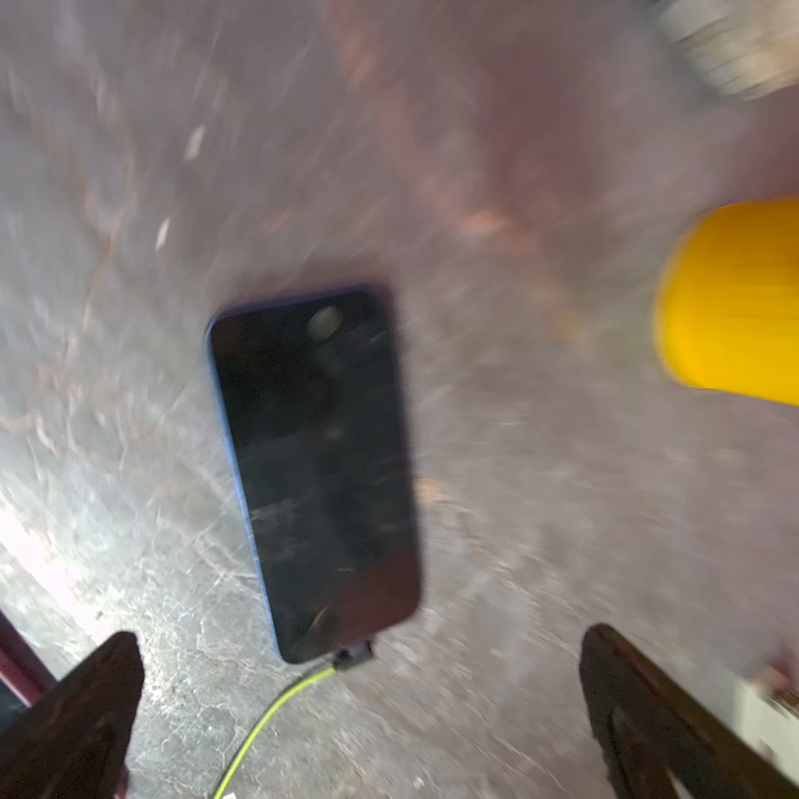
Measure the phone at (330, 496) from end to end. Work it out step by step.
Real span ≈ 15.2 cm
Edges: (292, 298), (358, 641)
Span in pixels = √((358 - 292)² + (641 - 298)²) = 349 px
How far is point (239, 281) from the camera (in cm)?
16.4
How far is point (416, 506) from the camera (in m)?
0.208
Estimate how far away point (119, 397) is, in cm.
15.9
